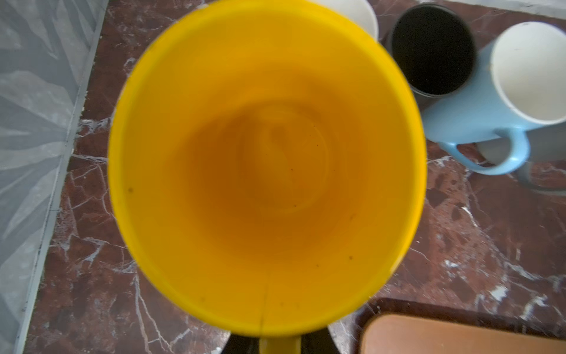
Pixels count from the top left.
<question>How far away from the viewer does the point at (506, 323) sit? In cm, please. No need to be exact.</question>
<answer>Approximately 24 centimetres</answer>
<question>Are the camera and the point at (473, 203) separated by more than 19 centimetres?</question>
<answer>Yes</answer>
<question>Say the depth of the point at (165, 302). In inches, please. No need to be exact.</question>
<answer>Approximately 9 inches</answer>
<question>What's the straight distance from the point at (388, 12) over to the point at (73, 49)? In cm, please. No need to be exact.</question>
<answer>Approximately 46 centimetres</answer>
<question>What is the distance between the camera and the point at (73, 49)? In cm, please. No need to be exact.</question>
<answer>Approximately 29 centimetres</answer>
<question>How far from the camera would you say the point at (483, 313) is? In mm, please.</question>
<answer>Approximately 240 millimetres</answer>
